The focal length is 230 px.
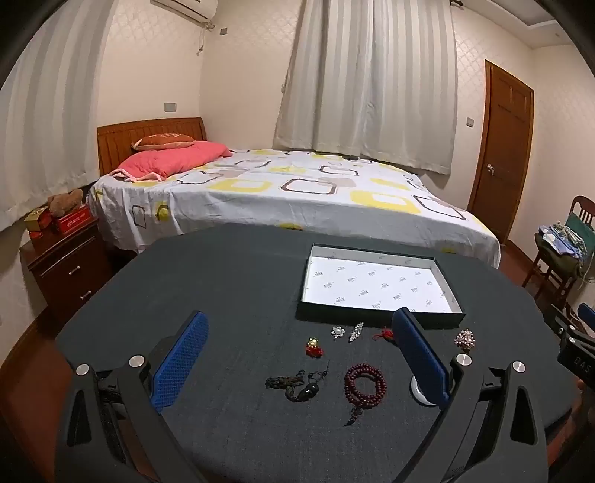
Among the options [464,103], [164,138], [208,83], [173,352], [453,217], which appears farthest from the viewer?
[208,83]

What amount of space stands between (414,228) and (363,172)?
0.745 meters

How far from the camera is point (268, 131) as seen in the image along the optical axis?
6.435 feet

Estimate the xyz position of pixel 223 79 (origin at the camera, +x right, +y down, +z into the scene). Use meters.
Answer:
(-0.774, -1.700, 1.727)

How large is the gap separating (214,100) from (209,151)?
932 mm

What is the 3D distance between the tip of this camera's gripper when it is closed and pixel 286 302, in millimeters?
299

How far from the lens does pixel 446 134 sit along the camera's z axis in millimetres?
1587

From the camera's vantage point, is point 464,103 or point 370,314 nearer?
point 370,314

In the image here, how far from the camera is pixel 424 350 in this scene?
0.251 feet

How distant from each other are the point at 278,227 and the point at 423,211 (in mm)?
522

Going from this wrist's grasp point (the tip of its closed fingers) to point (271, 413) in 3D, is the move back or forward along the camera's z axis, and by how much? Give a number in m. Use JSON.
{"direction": "forward", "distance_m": 0.100}

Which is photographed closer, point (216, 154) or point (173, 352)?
point (173, 352)

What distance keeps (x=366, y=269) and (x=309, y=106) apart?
5.888 feet

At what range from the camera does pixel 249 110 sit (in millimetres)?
1876

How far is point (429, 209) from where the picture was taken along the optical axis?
2.528ft

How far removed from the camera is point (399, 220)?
27.57 inches

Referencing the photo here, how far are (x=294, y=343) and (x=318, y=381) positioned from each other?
7.8cm

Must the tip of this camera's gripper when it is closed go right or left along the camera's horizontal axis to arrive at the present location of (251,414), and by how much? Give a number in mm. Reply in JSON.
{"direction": "left", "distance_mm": 61}

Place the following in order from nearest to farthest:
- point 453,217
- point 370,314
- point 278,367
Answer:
point 278,367, point 370,314, point 453,217

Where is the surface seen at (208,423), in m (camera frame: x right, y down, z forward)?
(-0.114, 0.218, 0.204)

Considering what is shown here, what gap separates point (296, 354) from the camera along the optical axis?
1.043 ft

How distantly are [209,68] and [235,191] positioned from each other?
1.983 metres

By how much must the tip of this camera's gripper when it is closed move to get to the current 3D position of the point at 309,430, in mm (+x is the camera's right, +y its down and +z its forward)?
(12, 187, 82)

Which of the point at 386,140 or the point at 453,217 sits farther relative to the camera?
the point at 386,140

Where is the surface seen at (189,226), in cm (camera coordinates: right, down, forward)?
(-43.8, -8.8, 82.0)

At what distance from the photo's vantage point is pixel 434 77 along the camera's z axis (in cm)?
134.2

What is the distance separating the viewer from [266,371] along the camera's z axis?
0.944ft
